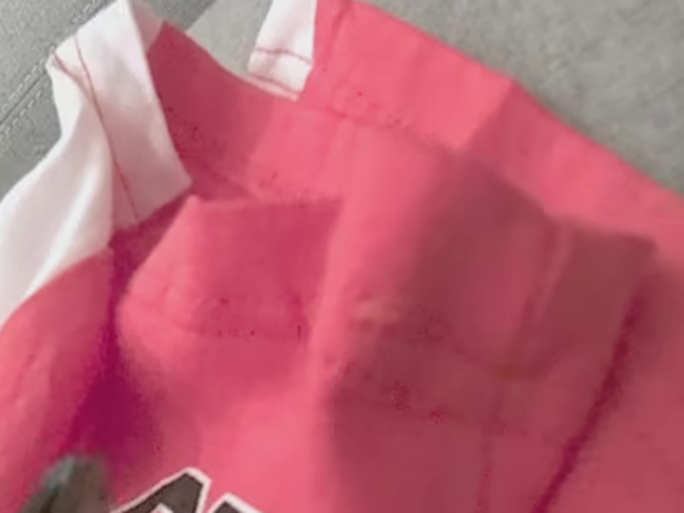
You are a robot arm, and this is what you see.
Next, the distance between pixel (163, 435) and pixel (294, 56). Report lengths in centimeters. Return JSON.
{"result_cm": 7.2}
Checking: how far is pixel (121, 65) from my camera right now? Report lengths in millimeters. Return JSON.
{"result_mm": 149}
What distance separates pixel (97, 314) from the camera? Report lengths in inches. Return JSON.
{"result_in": 5.0}
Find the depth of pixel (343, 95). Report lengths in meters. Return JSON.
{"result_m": 0.142}
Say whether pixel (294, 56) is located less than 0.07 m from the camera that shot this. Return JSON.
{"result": false}
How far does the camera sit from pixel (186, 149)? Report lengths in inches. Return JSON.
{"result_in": 5.8}
